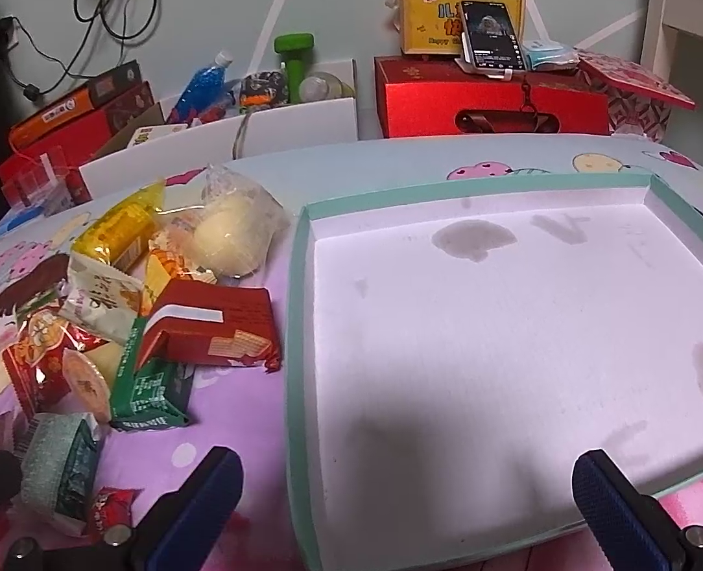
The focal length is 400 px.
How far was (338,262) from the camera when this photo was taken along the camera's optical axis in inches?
10.41

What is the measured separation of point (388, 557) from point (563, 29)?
2.905 ft

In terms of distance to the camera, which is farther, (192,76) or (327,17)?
(192,76)

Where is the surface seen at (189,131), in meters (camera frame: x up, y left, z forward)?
(0.200, 0.210, 0.457)

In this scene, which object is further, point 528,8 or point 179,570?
point 528,8

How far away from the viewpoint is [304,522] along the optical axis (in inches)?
4.90

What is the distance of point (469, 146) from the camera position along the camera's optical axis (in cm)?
40.0

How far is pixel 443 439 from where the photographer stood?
0.530 ft

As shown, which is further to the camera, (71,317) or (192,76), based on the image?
(192,76)

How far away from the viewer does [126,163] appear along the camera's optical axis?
0.472m

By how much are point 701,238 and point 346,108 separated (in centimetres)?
39.8

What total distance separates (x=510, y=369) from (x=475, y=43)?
49.5 cm

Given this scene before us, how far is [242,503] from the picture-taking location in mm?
152

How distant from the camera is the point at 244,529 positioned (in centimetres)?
14.3

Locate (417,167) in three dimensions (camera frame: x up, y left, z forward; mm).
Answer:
(114, -61, 368)

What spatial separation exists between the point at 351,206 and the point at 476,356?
14.0 centimetres

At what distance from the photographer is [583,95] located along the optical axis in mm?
457

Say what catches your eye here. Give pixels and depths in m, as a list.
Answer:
- propped phone (491, 35): 0.473 m
